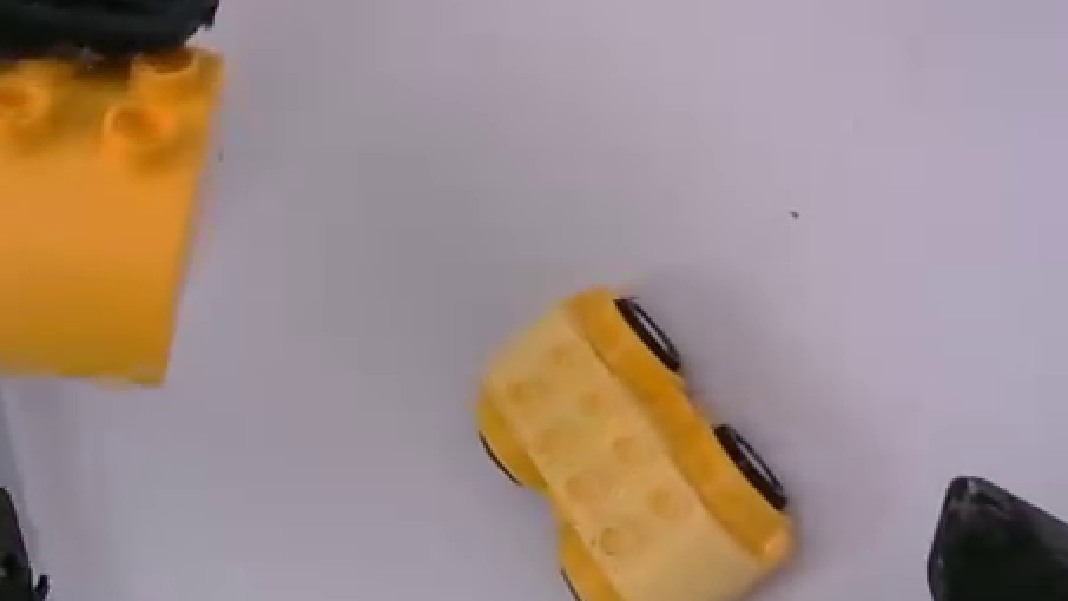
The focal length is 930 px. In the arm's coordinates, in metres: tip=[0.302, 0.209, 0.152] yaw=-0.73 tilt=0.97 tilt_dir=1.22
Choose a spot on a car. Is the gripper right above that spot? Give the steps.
Car: at (673, 522)
Where the gripper would land: (826, 579)
Error right in the picture ≈ -0.028 m
Error up in the picture ≈ 0.014 m
Picture right, in the arm's axes = (cos(yaw), sin(yaw)) = (cos(-0.73), sin(-0.73)) = (0.745, -0.667)
Picture up, in the arm's axes = (-sin(yaw), cos(yaw)) = (0.667, 0.745)
Move = error right · picture right + error up · picture up = -0.028 · (0.745, -0.667) + 0.014 · (0.667, 0.745) = (-0.012, 0.029) m
Target = tip + move = (0.302, 0.209) + (-0.012, 0.029) = (0.290, 0.238) m
Distance to move = √((-0.012)² + 0.029²) = 0.031 m
Lined up (within 0.02 m)? 0.031 ≥ 0.02, so no
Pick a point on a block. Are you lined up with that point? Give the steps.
Block: at (50, 215)
Where the gripper would land: (826, 579)
Error right in the picture ≈ -0.045 m
Error up in the picture ≈ 0.037 m
Picture right, in the arm's axes = (cos(yaw), sin(yaw)) = (cos(-0.73), sin(-0.73)) = (0.745, -0.667)
Picture up, in the arm's axes = (-sin(yaw), cos(yaw)) = (0.667, 0.745)
Move = error right · picture right + error up · picture up = -0.045 · (0.745, -0.667) + 0.037 · (0.667, 0.745) = (-0.009, 0.058) m
Target = tip + move = (0.302, 0.209) + (-0.009, 0.058) = (0.293, 0.267) m
Distance to move = √((-0.009)² + 0.058²) = 0.059 m
Lined up (within 0.02 m)? 0.059 ≥ 0.02, so no
